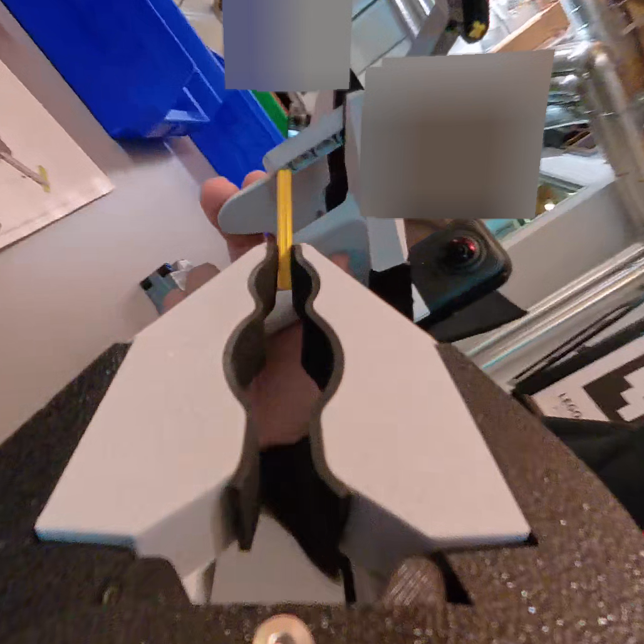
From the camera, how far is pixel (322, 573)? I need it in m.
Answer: 0.331
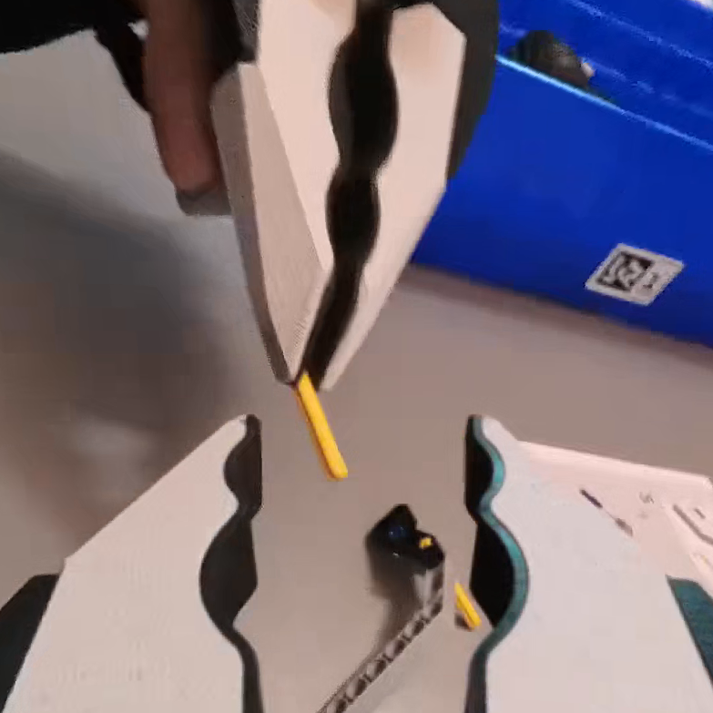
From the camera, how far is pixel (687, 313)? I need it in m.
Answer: 0.411
